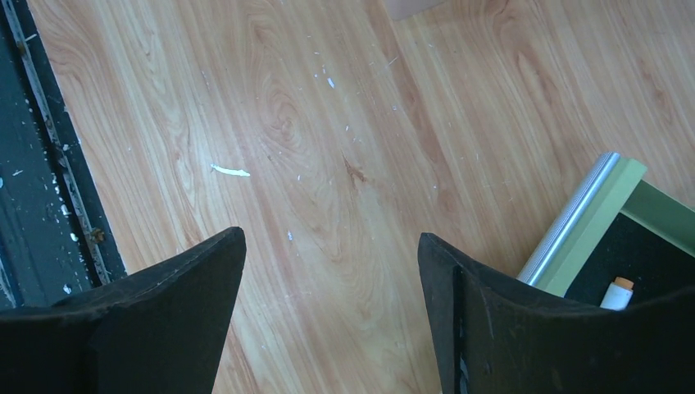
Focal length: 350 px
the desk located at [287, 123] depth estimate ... 280 mm
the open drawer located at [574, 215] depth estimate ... 201 mm
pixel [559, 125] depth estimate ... 271 mm
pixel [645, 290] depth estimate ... 247 mm
